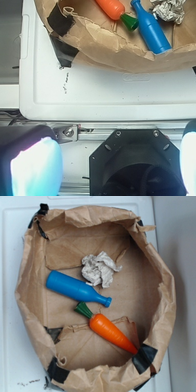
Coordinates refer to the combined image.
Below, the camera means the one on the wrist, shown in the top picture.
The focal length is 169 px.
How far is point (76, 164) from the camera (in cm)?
27.7
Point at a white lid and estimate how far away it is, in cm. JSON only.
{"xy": [138, 92], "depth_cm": 28.1}
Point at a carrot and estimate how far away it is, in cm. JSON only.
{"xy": [105, 0], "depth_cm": 27.1}
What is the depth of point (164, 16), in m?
0.260
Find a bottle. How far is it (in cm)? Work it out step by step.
Position in the image: (150, 27)
Edges: (139, 30), (157, 21)
Span in the image = sqrt((157 - 139)^2 + (30 - 21)^2) = 20 px
Actual span ≈ 3.1 cm
Depth = focal length * actual span / span in the image = 169 * 3.1 / 20 = 26.2 cm
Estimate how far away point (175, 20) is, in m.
0.269
